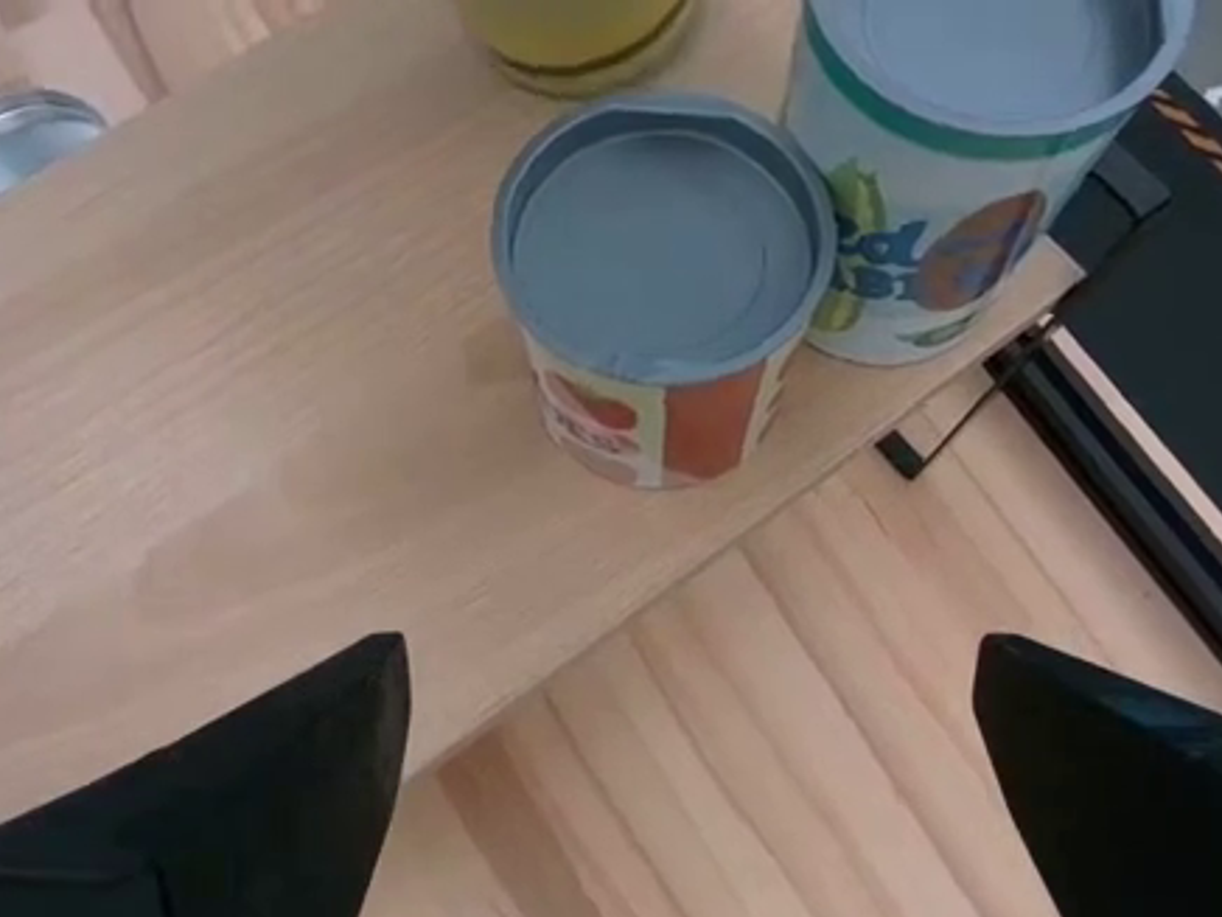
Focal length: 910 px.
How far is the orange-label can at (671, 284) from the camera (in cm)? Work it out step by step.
Physical size ≈ 6.2 cm
Edges: (521, 334), (833, 232)
Size in pixels = √((833 - 521)² + (334 - 232)²) = 328 px
Depth = focal length · physical size / size in pixels = 910 · 6.2 / 328 = 17.2 cm
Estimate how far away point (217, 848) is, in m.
0.065
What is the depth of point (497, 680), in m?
0.206
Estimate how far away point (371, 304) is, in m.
0.236
